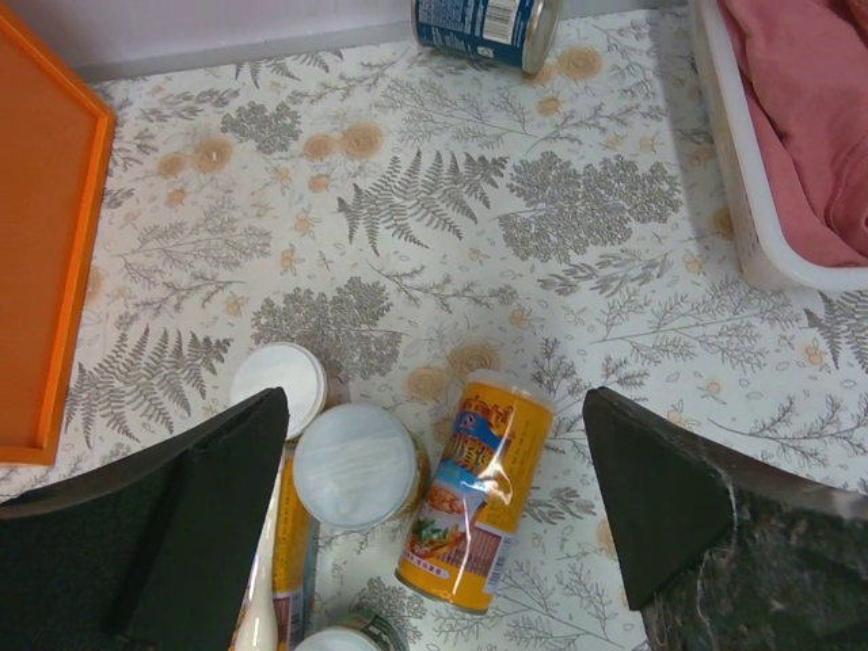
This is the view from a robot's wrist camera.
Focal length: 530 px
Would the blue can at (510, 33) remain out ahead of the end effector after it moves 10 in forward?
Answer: yes
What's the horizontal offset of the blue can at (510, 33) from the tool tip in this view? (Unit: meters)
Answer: right 0.059
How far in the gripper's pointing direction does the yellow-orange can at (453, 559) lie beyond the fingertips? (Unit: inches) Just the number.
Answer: 0.7
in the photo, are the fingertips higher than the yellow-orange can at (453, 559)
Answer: yes
